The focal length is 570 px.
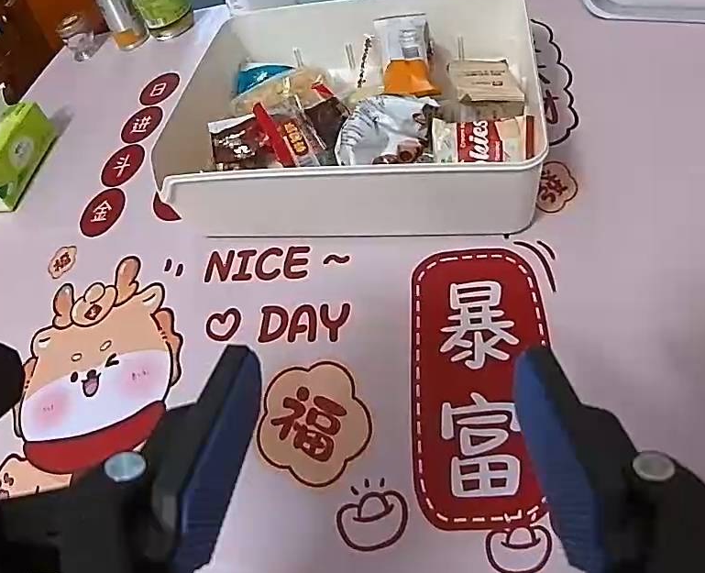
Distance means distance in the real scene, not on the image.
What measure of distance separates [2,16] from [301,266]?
1.623 m

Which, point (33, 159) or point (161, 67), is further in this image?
point (161, 67)

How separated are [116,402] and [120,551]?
37.4 centimetres

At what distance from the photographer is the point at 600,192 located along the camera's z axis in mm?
418

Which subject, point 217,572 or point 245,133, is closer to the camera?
point 217,572

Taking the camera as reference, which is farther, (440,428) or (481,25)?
(481,25)

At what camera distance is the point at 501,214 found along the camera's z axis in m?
0.390

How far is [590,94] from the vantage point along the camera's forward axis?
47.8 centimetres

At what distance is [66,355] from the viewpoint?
442 mm

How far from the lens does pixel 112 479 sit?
83 mm

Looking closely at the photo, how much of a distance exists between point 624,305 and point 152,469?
13.96 inches

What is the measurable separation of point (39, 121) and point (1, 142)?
2.72 inches

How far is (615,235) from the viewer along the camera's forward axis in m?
0.394

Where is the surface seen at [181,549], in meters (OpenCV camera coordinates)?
(-0.026, 0.041, 0.077)

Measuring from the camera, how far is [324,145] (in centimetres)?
43.9

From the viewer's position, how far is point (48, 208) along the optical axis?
555 millimetres

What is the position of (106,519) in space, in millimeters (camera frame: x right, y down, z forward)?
(-37, 36, 75)

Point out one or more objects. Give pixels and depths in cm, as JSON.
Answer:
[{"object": "white plastic bin", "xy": [349, 206], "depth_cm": 40.5}, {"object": "green tissue box", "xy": [5, 151], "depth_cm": 54.8}]
